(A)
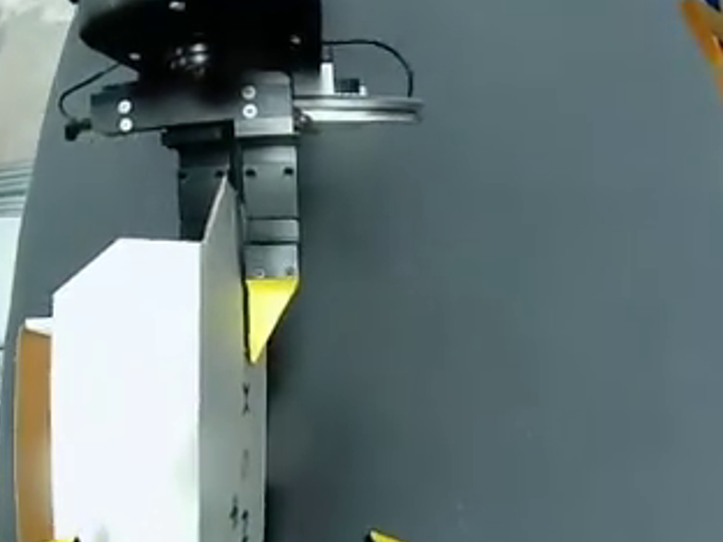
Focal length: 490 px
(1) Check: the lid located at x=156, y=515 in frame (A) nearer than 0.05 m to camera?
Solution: no
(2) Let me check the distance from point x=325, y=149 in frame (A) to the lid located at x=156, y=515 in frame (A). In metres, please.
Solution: around 0.276 m
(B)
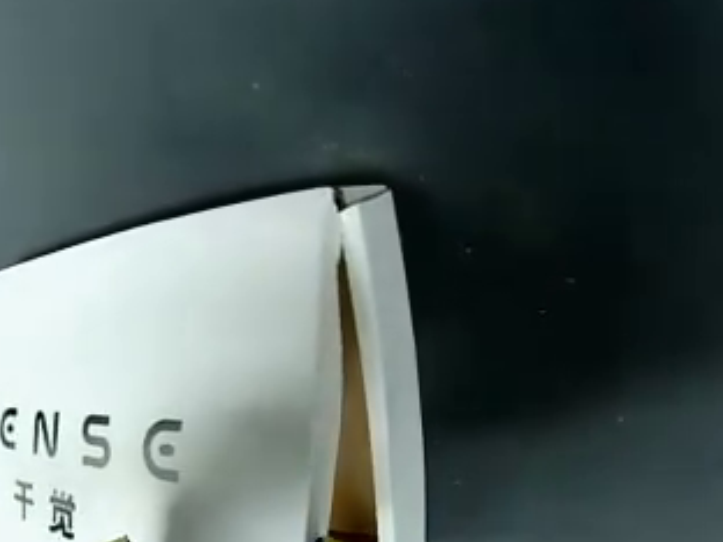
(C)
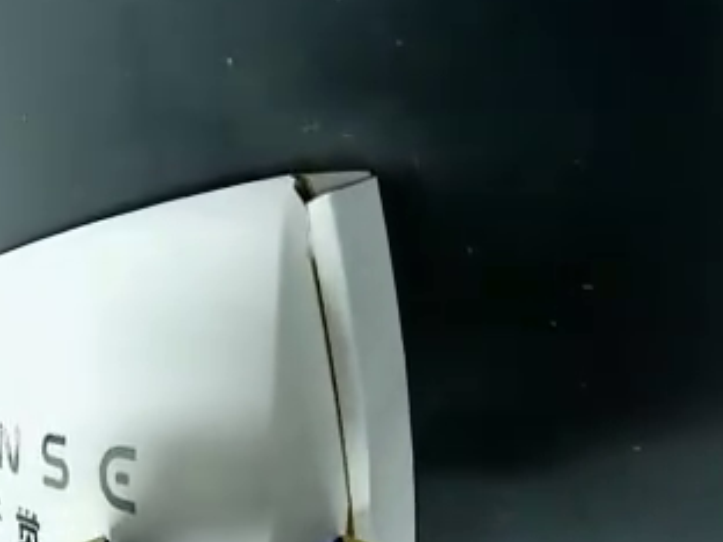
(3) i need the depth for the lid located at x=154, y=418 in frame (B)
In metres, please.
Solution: around 0.101 m
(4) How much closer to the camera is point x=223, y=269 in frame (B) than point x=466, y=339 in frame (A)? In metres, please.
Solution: 0.208 m
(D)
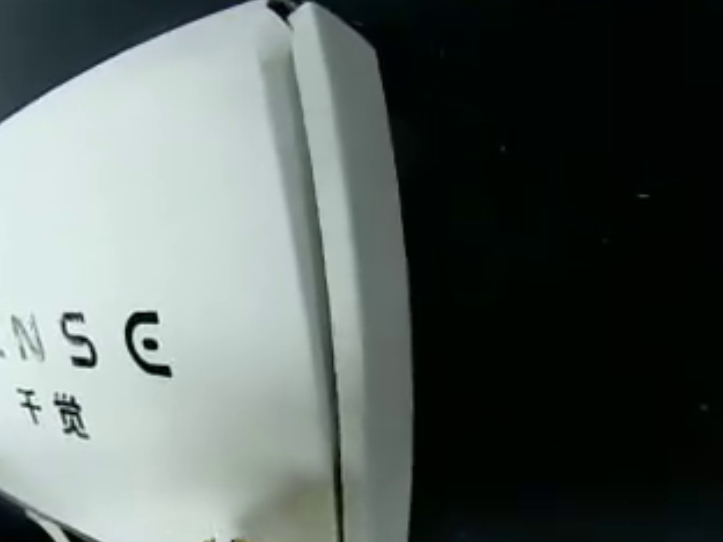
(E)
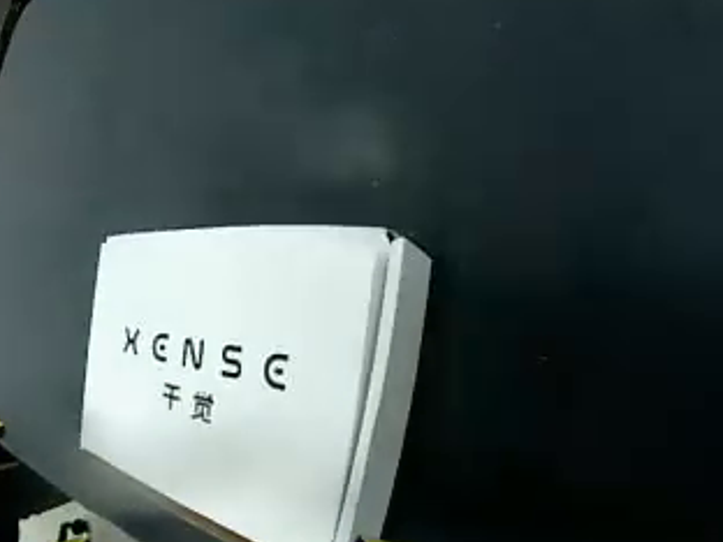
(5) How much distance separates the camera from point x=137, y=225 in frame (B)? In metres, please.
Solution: around 0.178 m
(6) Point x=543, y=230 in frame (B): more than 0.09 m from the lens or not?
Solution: yes
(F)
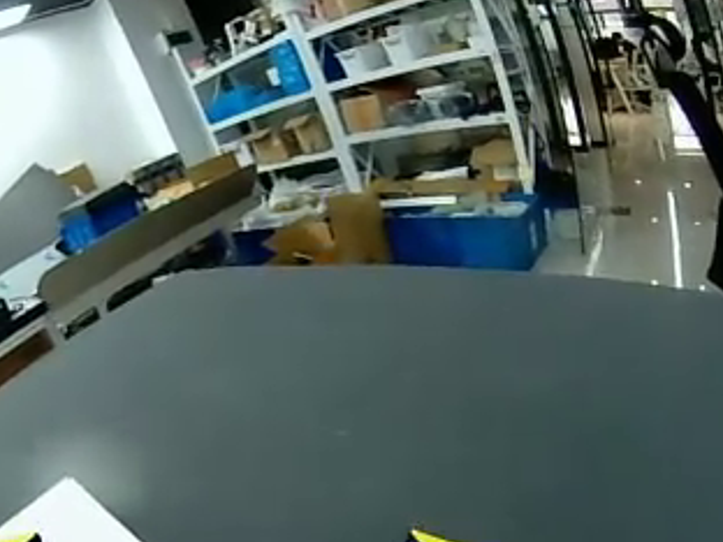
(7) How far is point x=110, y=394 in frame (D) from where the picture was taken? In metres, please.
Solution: around 0.097 m
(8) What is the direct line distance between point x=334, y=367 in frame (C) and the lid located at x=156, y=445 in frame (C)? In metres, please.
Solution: around 0.046 m
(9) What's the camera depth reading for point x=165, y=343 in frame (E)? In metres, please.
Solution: around 0.221 m
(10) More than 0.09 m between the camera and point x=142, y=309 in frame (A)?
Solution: yes
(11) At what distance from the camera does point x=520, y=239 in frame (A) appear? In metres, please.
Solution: around 0.339 m
